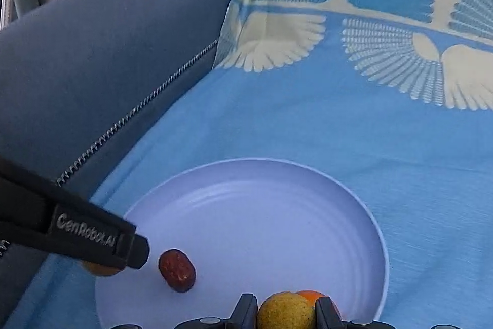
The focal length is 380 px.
1. Which horizontal direction in the frame leads the yellow fruit near <285, 318> to the dark date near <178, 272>?
left
2. Which side of the image would the plate near <260, 226> move toward on its way to the dark date, the left or the right?
left
3. In this wrist-camera image, is the dark date closer to the camera than the yellow fruit near <285, 318> or farther from it?
farther
